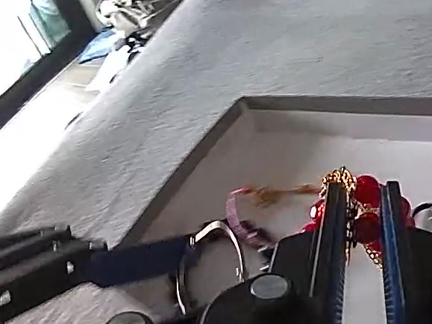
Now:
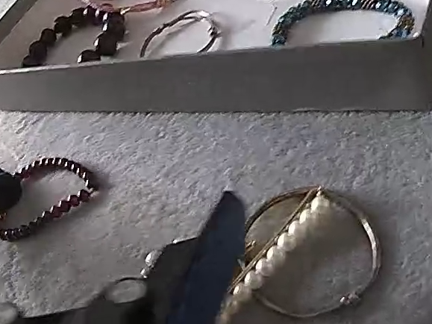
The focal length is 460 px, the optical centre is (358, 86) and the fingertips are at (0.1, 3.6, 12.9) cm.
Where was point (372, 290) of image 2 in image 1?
out of view
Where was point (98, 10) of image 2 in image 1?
[256, 235]
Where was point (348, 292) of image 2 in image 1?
out of view
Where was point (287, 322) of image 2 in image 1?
out of view
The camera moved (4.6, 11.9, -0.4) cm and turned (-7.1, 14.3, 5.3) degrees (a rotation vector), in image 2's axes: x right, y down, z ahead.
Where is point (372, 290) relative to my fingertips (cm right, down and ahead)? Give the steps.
In image 1: out of view, so can't triangulate
Depth ≈ 12.9 cm
Right of the camera ≈ 0.4 cm
Down from the camera ≈ 6.2 cm
Offset = (right, down, depth) - fingertips = (0.4, 6.2, 12.9) - (0.1, 3.6, 12.9) = (0.3, 2.6, 0.0) cm
Between the fingers? no
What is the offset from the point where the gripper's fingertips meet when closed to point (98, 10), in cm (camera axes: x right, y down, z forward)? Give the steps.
In image 1: (256, 235)
Lens distortion: too large to triangulate
Depth ≈ 26.7 cm
Right of the camera ≈ -17.3 cm
Down from the camera ≈ -5.0 cm
Offset = (right, down, depth) - fingertips = (-17.3, -5.0, 26.7) - (0.1, 3.6, 12.9) = (-17.4, -8.6, 13.8) cm
Between the fingers? no
